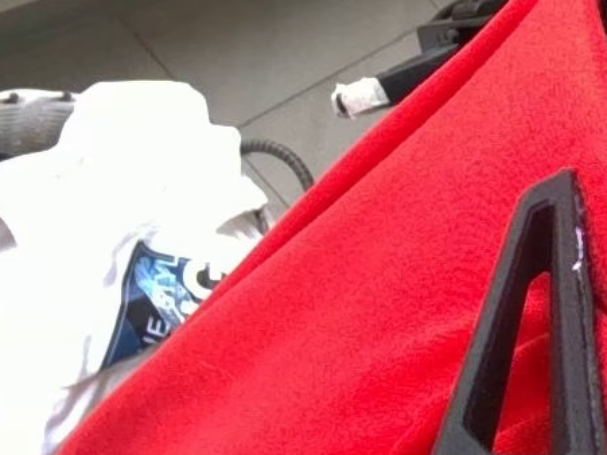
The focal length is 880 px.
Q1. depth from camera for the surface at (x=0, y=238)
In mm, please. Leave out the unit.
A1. 744

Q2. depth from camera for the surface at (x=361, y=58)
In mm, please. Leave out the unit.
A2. 1496

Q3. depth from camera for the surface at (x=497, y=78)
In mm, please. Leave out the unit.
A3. 182

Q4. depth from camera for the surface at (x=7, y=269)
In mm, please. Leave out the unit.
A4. 739

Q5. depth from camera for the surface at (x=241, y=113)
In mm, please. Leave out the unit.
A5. 1335

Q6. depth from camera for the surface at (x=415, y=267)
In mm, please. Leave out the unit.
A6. 181

